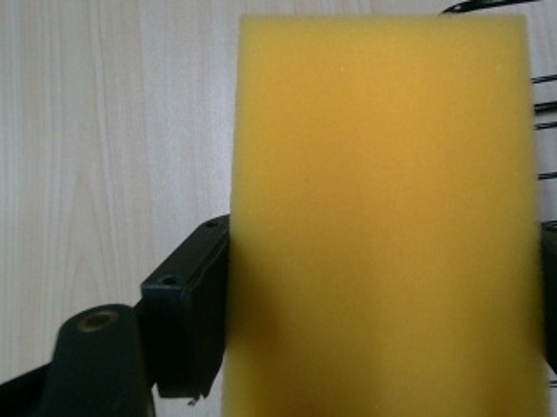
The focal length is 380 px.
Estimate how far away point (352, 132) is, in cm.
8.1
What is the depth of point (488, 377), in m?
0.075
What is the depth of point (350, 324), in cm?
7.7
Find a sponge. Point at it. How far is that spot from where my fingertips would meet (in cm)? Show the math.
Where the fingertips would meet: at (367, 230), depth ≈ 11.2 cm
Sponge: at (385, 308), depth ≈ 7.7 cm
Ahead = object depth - fingertip depth = 7.7 - 11.2 = -3.5 cm
Right of the fingertips ≈ 0.1 cm
Down from the fingertips ≈ 1.4 cm
Total distance = sqrt(ahead^2 + right^2 + down^2) = sqrt((-3.5)^2 + 0.1^2 + 1.4^2) = 3.8 cm
